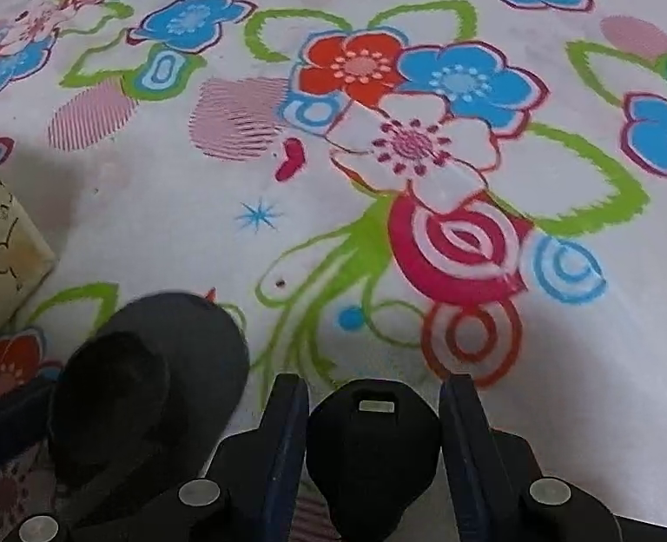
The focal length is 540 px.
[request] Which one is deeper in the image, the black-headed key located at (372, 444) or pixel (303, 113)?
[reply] pixel (303, 113)
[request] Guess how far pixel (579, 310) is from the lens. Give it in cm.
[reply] 15.2cm
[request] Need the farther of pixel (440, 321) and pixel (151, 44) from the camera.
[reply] pixel (151, 44)
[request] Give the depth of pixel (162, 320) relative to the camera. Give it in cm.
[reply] 16.5cm
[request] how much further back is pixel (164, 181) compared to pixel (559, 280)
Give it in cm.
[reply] 4.5cm
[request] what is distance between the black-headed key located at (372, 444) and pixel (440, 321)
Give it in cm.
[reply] 5.5cm
